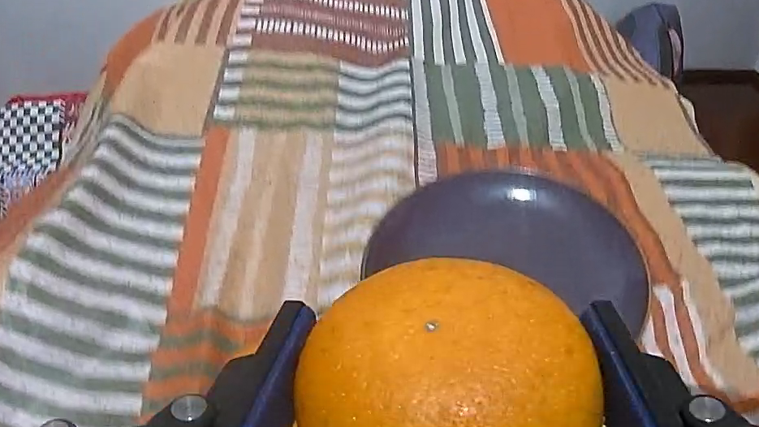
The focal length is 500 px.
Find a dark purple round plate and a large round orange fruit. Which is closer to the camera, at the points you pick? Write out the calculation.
Dark purple round plate: pixel (536, 226), depth: about 36.4 cm
Large round orange fruit: pixel (446, 385), depth: about 8.1 cm
Comparison: 8.1 < 36.4
Answer: large round orange fruit
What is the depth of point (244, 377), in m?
0.083
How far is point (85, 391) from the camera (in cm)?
22.6
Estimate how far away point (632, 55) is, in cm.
66.4
